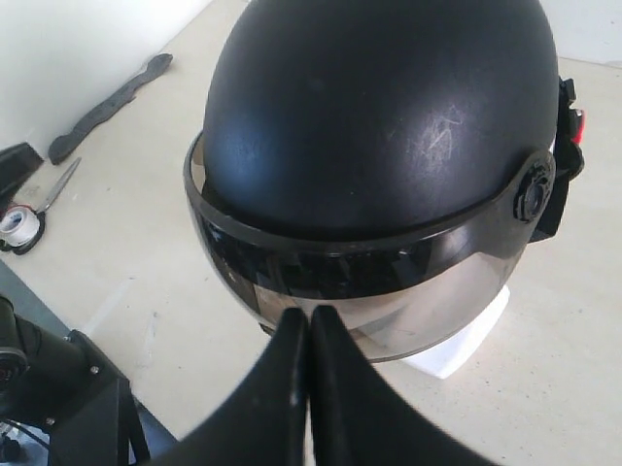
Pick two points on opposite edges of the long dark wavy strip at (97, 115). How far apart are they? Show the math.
Real span ≈ 29.9 cm
Opposite edges: (50, 157), (168, 54)
Span in the image = √((168 − 50)² + (157 − 54)²) = 157 px
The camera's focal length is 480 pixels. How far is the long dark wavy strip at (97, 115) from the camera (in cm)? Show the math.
Distance from the camera = focal length × real span / span in the image = 480 × 29.9 / 157 = 91.4 cm
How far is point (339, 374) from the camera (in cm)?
8.4
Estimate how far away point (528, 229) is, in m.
0.259
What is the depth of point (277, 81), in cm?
23.0
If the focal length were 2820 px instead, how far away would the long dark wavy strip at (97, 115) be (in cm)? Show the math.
Distance from the camera = focal length × real span / span in the image = 2820 × 29.9 / 157 = 537.1 cm
